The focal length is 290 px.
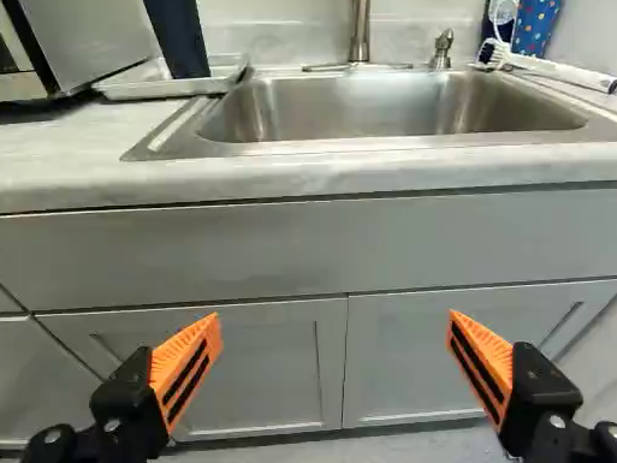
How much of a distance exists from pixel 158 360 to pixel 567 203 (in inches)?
16.82

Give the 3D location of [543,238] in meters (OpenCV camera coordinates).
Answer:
(0.307, 0.009, 0.352)

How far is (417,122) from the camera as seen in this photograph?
0.709m

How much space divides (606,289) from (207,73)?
0.821 m

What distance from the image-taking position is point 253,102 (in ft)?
2.177

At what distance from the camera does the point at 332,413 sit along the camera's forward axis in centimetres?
71.2

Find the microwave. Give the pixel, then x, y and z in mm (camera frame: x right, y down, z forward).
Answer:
[81, 17], at (-368, -347, 512)

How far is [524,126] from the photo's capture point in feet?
1.608

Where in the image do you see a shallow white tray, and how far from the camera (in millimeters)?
(129,87), 514 millimeters

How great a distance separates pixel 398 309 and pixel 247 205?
0.955 feet

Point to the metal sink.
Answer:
(356, 105)

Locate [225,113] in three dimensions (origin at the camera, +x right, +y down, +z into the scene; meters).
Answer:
(-0.133, -0.189, 0.493)

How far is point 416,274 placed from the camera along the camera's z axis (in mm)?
394

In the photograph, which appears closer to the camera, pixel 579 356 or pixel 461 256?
pixel 461 256

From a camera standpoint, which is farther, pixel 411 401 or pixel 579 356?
pixel 411 401

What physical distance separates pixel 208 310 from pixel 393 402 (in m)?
0.552

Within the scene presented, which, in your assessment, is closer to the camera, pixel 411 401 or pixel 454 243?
pixel 454 243

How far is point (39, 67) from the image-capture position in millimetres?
431

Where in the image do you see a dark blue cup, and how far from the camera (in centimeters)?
(177, 27), 52.5 centimeters

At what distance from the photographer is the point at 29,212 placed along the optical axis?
0.321 metres

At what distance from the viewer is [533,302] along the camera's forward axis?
45.9 cm

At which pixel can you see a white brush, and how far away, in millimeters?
(555,72), 552 millimeters

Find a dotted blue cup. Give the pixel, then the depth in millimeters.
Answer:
(539, 22), 578 millimeters
